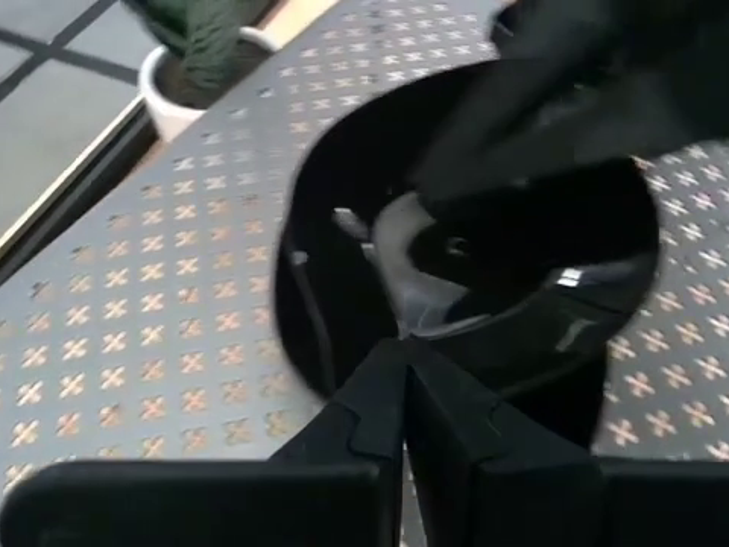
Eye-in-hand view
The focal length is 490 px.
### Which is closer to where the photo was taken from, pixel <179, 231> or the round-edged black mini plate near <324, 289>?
round-edged black mini plate near <324, 289>

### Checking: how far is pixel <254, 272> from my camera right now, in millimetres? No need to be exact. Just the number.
158

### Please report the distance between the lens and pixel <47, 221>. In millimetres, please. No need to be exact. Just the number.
317

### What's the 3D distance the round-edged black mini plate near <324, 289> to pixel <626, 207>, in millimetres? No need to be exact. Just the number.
79

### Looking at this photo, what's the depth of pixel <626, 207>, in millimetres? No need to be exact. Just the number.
124

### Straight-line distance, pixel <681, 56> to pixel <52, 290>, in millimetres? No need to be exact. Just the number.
171

